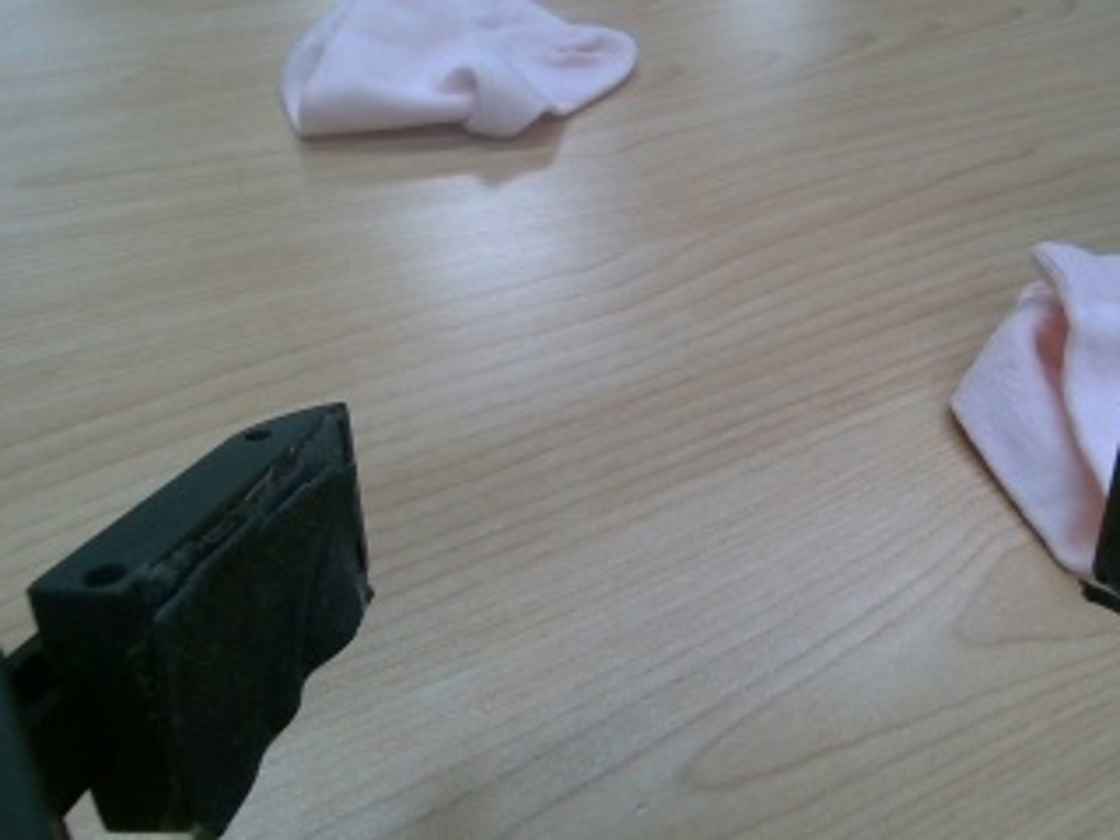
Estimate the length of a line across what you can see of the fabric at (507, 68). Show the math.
True span ≈ 11.9 cm
Opposite edges: (285, 68), (631, 68)
Apparent span = 631 - 285 = 346 px
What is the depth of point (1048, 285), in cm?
17.9
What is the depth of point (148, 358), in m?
0.177
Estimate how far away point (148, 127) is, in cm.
23.9
